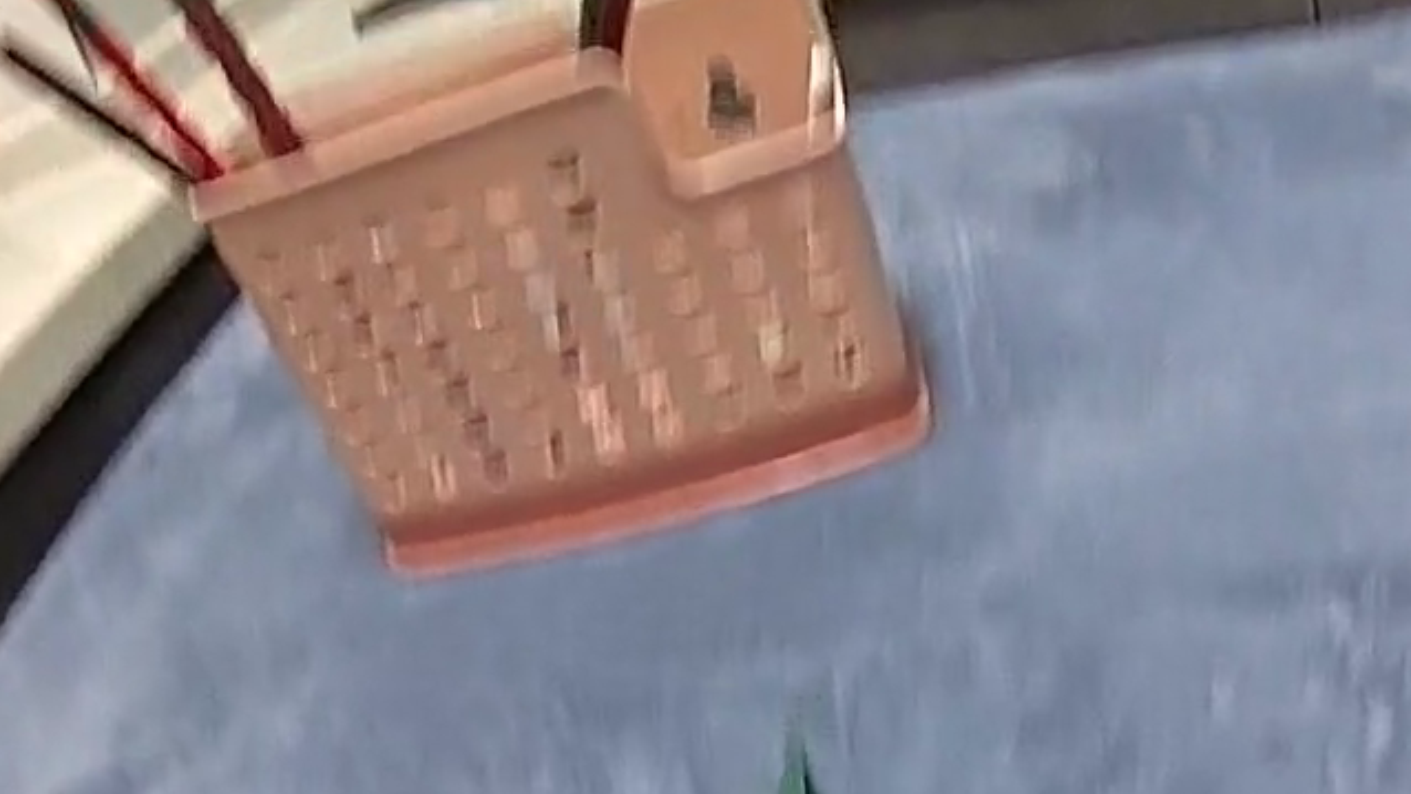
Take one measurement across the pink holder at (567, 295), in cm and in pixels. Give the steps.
Actual span ≈ 16.2 cm
Edge pixels: (486, 42), (647, 529)
Span in the image = √((647 - 486)² + (529 - 42)²) = 513 px
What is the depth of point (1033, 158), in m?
0.54
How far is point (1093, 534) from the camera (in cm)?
36.5
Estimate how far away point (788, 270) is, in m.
0.38
